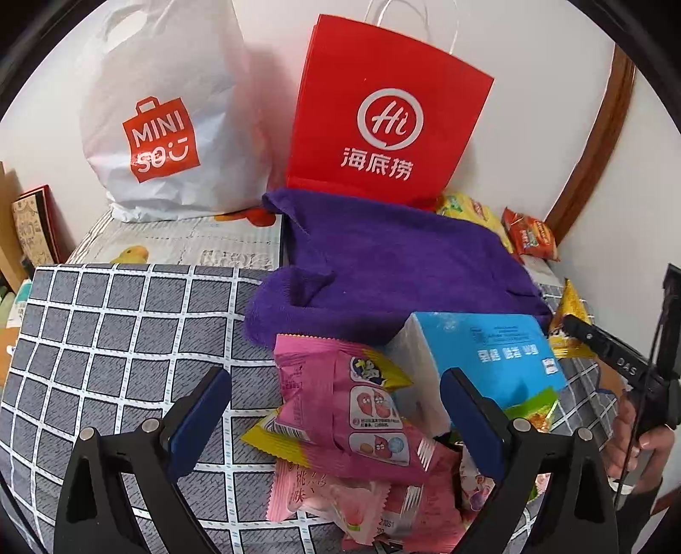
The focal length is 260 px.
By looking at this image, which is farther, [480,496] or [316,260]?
[316,260]

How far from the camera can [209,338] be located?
0.597 ft

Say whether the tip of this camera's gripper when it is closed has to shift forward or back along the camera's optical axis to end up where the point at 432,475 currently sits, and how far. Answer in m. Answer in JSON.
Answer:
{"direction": "back", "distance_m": 0.024}

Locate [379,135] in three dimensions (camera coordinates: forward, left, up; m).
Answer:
(0.277, -0.054, 0.199)

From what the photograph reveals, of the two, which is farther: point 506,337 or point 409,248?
point 409,248

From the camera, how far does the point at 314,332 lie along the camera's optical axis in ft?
0.61

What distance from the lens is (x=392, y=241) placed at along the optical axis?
334 mm

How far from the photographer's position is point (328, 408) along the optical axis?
0.372 feet

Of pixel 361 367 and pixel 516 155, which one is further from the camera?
pixel 516 155

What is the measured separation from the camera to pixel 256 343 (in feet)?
0.63

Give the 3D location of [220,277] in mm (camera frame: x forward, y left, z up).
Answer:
(219, 104, 17)

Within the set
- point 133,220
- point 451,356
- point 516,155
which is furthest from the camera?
point 516,155

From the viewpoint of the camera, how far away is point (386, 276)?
0.929 ft

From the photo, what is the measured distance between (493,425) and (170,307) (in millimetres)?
228

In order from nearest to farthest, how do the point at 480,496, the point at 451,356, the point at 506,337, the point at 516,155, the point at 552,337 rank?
the point at 480,496, the point at 451,356, the point at 506,337, the point at 552,337, the point at 516,155

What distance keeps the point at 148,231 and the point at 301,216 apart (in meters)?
0.20

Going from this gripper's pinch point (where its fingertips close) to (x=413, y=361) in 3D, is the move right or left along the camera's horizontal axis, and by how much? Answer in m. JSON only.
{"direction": "right", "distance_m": 0.054}

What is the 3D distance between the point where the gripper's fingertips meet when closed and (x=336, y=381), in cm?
1.2

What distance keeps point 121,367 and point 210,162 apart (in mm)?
225

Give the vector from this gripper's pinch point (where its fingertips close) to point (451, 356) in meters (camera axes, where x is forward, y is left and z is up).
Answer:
(0.023, -0.074, -0.004)

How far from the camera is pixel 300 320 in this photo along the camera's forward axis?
18.0 centimetres

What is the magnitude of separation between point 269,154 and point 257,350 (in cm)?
25.8

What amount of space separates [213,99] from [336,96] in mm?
136

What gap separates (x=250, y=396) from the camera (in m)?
0.16

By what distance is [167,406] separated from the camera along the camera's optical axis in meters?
0.14

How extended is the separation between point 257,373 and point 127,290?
14.5cm

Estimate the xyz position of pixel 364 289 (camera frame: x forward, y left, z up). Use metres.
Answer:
(0.258, -0.028, 0.007)
